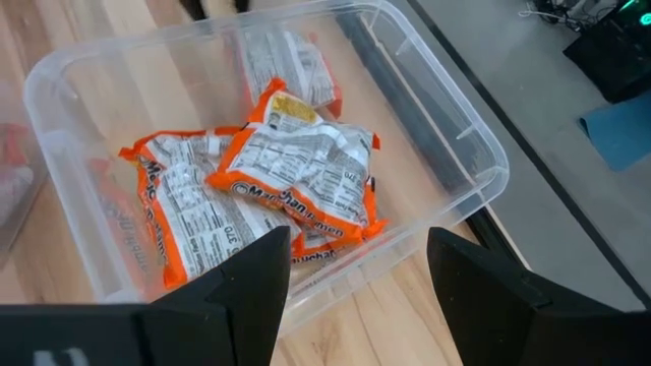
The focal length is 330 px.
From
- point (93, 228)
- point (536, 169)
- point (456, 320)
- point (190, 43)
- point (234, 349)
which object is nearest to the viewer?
point (234, 349)

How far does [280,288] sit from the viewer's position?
91mm

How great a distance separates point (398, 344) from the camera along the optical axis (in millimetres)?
308

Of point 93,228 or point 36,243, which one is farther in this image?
point 36,243

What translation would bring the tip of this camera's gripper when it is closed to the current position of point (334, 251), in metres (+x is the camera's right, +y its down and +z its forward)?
(-0.004, 0.038, 0.173)

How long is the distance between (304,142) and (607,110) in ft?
8.964

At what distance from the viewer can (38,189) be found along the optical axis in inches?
11.18

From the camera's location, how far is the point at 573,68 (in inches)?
92.80

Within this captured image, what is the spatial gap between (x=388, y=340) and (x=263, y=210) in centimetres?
17.3

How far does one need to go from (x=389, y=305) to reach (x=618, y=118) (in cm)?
268.4

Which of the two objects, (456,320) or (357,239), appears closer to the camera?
(456,320)

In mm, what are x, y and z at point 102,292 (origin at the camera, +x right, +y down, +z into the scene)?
(-90, 43, 133)

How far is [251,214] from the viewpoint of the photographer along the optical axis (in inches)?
9.42

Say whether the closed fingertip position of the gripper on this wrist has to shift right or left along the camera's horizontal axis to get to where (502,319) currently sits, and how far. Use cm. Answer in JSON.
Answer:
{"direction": "right", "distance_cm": 2.6}

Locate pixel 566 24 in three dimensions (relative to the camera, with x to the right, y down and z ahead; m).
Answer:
(1.900, -1.272, 2.626)

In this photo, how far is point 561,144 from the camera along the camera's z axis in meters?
1.966

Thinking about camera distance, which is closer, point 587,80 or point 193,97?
point 193,97

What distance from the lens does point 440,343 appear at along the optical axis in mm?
319

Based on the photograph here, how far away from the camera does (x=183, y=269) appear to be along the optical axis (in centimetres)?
21.0

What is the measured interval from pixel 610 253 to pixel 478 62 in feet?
4.320

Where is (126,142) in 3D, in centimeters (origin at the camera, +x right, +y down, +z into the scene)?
(-19.4, -4.1, 32.2)

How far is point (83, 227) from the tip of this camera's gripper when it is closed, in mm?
119

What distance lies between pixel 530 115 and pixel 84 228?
2.356 metres

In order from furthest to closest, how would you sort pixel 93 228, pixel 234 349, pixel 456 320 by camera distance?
pixel 93 228
pixel 456 320
pixel 234 349

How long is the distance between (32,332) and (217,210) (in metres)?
0.197

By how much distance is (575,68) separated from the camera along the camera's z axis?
2.365 metres

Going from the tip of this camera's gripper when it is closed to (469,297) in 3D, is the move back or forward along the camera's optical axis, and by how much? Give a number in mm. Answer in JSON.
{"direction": "back", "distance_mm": 28}
